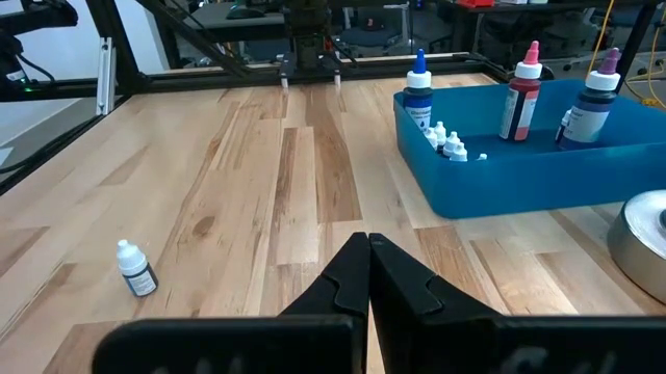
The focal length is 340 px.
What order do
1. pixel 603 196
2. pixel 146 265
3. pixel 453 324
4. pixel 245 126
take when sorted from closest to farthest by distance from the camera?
1. pixel 453 324
2. pixel 146 265
3. pixel 603 196
4. pixel 245 126

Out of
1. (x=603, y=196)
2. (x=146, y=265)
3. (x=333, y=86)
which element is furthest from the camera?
(x=333, y=86)

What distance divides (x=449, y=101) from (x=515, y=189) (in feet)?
0.58

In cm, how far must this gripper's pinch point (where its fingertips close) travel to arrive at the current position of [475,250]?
20.9

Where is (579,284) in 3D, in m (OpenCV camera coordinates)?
(0.182, 0.072, 0.252)

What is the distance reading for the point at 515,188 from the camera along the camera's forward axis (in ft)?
0.98

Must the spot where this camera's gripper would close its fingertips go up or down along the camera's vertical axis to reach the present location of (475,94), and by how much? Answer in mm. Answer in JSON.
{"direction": "up", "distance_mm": 141}

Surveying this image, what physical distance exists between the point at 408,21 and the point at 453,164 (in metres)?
3.32

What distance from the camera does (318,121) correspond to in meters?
0.53

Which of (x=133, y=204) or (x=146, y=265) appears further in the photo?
(x=133, y=204)

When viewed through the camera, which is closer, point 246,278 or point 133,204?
point 246,278

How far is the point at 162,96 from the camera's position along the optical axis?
0.68 meters

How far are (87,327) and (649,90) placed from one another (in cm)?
376.3

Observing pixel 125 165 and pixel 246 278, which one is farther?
pixel 125 165

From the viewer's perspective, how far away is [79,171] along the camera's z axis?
43.1cm

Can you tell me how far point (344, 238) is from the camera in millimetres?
305

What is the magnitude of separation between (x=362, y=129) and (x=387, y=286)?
1.435 feet

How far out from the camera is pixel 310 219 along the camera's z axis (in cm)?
33.0

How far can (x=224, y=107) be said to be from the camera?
60.4cm

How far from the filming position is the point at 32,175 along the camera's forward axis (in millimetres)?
427

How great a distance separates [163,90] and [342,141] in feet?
1.51

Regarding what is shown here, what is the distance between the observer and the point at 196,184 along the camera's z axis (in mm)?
392

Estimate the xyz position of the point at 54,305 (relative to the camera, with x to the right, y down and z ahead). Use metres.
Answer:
(-0.217, 0.090, 0.256)

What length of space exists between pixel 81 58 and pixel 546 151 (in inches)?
119.29

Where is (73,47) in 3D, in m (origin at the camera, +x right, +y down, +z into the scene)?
(-1.851, -0.992, 2.341)

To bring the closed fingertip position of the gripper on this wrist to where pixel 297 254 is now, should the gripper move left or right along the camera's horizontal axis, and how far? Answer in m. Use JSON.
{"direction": "left", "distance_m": 0.045}

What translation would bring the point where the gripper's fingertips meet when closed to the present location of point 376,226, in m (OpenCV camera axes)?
(0.026, 0.017, 0.208)
